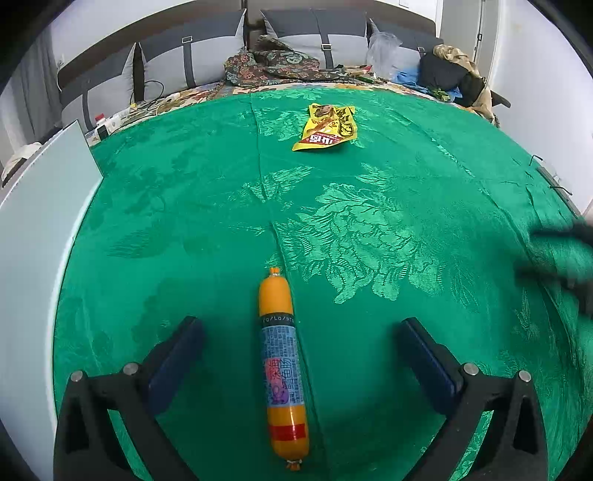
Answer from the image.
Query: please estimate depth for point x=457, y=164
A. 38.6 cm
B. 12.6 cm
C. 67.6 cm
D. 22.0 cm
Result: D
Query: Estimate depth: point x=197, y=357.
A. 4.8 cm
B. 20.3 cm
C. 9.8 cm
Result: C
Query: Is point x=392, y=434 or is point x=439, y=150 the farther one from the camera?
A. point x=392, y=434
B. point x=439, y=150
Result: B
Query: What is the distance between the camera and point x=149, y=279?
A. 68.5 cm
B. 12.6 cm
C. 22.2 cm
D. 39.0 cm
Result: B
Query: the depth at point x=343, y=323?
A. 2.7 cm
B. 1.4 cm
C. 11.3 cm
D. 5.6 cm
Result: C
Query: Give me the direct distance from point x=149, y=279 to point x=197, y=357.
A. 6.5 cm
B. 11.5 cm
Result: A
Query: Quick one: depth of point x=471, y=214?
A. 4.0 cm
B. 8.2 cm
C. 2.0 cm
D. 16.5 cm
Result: D
